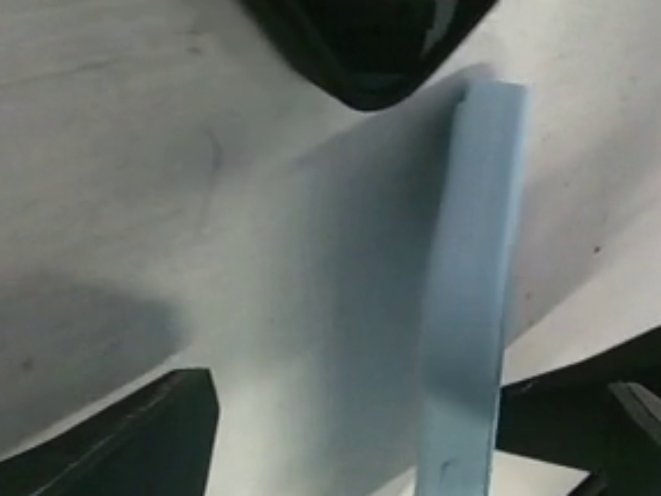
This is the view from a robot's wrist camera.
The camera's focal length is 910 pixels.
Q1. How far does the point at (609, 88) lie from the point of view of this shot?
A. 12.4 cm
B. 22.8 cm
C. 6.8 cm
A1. B.

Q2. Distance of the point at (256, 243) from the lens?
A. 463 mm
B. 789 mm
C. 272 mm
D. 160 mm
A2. D.

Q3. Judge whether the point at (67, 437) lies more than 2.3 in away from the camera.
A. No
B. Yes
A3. B.

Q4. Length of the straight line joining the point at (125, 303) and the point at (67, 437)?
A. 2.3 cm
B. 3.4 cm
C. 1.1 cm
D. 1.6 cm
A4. B.

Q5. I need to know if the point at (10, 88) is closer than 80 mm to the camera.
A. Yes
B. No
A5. B.

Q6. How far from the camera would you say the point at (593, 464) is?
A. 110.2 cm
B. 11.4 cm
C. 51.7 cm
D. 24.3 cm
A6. D.

